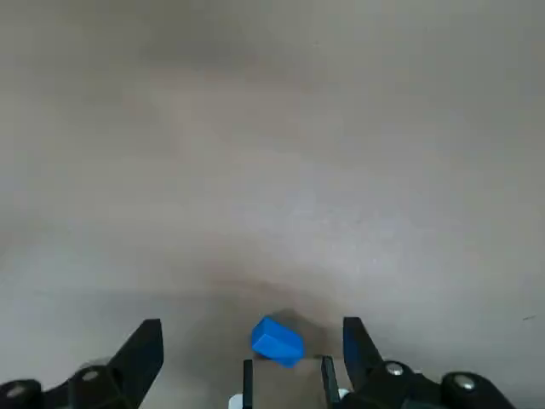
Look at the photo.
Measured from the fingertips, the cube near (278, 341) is 100 millimetres away.
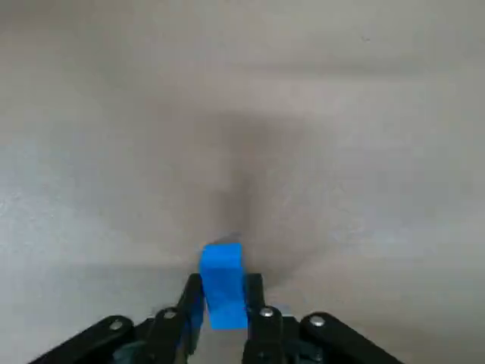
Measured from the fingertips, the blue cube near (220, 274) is 25 millimetres away.
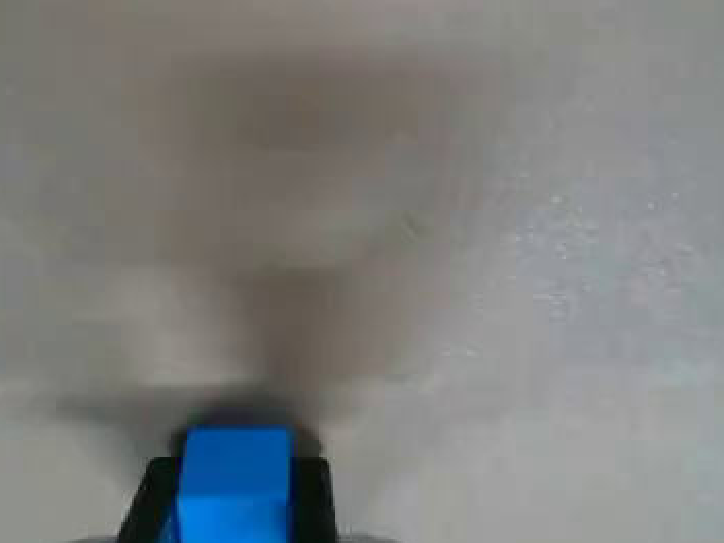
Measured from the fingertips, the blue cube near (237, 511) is 24 millimetres away.
